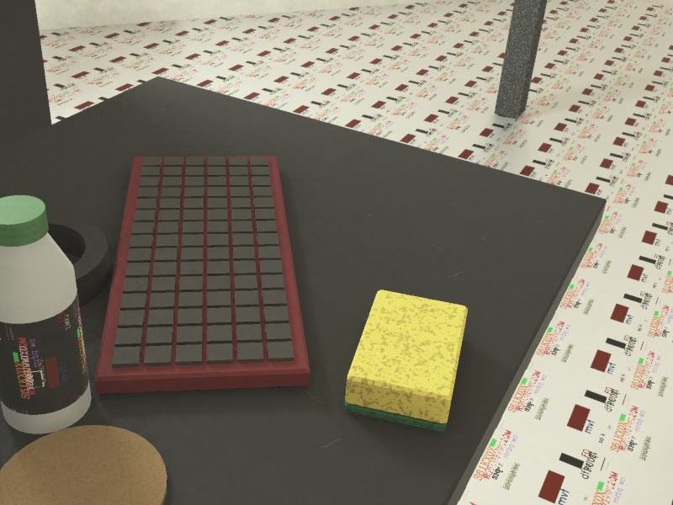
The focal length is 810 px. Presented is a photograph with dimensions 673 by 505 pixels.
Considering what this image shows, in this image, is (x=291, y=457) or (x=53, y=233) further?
(x=53, y=233)

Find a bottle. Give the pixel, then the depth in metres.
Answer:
[39, 324], 0.425 metres

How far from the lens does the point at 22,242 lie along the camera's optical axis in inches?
16.05

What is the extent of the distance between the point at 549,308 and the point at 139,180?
1.167ft

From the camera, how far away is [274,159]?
74.6cm

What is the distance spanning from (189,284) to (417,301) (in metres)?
0.159

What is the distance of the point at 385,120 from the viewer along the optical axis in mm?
2826

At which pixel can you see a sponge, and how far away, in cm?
(407, 361), 49.5 cm

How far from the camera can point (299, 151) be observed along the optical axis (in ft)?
2.611

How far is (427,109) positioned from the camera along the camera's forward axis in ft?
9.624

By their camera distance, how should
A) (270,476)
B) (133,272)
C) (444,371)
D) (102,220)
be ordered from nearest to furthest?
1. (270,476)
2. (444,371)
3. (133,272)
4. (102,220)

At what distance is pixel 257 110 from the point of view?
0.873 meters

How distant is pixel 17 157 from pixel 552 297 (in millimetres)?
491

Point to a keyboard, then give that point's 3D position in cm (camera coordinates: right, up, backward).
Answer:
(203, 281), at (-9.5, -2.1, -57.6)

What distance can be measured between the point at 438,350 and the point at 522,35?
246.0 centimetres

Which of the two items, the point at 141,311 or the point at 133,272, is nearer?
the point at 141,311

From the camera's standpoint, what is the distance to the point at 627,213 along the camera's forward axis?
7.775 feet

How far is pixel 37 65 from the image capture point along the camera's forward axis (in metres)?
1.026

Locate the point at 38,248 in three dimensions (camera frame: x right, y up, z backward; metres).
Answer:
(-0.153, 0.002, -0.416)

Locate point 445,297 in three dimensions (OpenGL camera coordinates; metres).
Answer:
(0.081, -0.033, -0.603)
